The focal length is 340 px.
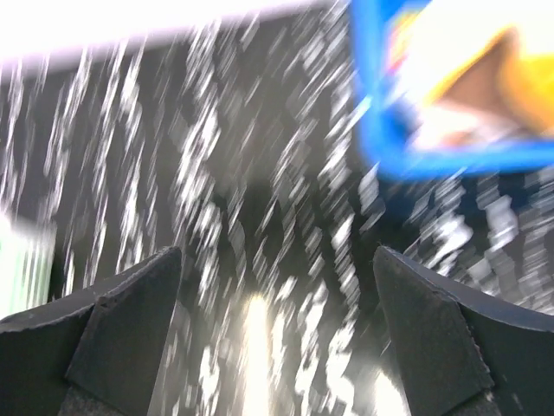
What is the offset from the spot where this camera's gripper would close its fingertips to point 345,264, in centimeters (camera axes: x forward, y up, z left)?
(26.9, -4.6, -8.2)

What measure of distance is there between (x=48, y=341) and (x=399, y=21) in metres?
0.510

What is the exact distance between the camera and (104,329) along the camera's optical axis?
86 millimetres

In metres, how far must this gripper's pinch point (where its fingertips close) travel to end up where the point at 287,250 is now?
0.294

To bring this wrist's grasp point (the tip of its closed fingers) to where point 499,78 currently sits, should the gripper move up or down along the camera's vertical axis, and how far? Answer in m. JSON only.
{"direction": "up", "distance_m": 0.144}

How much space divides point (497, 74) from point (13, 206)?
738 mm

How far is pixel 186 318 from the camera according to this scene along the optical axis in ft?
1.521

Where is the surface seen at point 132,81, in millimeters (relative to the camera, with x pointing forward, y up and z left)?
(566, 220, 248)

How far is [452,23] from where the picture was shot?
1.330 ft

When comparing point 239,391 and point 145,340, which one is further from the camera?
point 239,391

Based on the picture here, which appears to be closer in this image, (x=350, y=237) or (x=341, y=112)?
(x=350, y=237)

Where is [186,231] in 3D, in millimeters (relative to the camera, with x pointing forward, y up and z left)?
(487, -29, 135)

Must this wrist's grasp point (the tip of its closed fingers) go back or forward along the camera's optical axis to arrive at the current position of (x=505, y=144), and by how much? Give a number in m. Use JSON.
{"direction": "forward", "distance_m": 0.145}

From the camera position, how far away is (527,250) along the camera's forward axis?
36.8 cm

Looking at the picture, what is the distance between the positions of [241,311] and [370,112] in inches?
11.43

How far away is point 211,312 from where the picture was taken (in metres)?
0.455

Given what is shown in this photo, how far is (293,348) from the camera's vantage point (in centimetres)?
41.8

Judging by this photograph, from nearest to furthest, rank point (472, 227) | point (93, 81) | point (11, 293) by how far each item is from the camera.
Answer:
1. point (472, 227)
2. point (11, 293)
3. point (93, 81)

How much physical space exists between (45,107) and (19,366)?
0.708 metres

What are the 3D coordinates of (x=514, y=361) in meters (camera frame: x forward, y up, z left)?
(0.062, -0.028, -0.043)

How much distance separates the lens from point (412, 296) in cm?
10.9

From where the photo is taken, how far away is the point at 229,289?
45.4 cm

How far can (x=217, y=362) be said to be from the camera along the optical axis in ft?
1.445

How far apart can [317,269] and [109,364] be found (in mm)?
352

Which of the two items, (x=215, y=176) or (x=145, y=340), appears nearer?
(x=145, y=340)

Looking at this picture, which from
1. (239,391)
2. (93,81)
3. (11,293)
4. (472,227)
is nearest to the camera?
(472,227)

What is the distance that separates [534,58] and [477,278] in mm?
227
